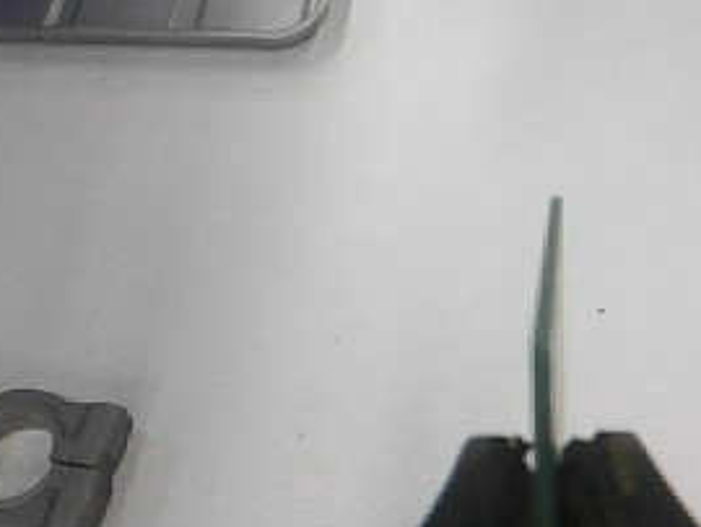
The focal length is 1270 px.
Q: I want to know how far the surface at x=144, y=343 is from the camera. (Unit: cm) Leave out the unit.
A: 39.1
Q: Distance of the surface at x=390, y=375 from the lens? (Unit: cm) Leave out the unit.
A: 37.1
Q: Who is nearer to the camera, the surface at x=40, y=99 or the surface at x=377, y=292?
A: surface at x=377, y=292
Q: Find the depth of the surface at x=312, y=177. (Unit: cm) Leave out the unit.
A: 41.5
